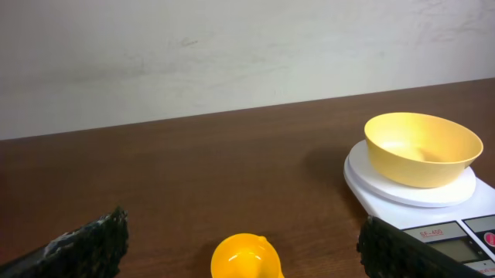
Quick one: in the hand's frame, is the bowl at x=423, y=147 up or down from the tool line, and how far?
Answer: 8.9 centimetres down.
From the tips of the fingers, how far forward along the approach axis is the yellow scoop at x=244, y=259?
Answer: 10.2 centimetres.
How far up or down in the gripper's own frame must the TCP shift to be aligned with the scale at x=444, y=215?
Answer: 12.0 centimetres down.
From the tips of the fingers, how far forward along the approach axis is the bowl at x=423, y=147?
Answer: 23.3 centimetres.
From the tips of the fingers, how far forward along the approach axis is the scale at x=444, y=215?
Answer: 13.6 centimetres.
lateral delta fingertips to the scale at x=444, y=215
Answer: 21.3 centimetres to the right.
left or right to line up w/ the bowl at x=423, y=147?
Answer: Right.
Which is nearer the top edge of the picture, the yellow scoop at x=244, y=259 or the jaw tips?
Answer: The jaw tips.
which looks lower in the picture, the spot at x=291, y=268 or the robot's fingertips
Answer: The spot at x=291, y=268.
